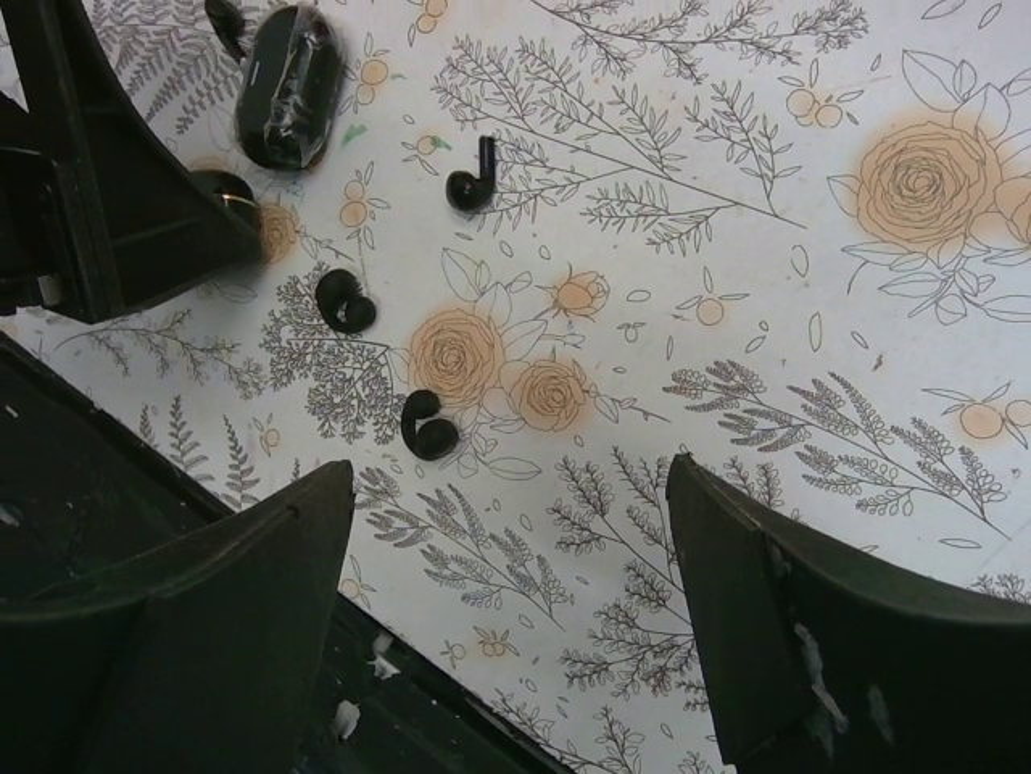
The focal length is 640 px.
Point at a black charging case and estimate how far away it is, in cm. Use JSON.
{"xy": [295, 68], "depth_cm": 25.0}
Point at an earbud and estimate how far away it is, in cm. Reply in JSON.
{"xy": [430, 442], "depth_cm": 23.9}
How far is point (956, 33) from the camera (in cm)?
20.2
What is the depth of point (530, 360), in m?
0.24
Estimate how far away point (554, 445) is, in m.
0.24
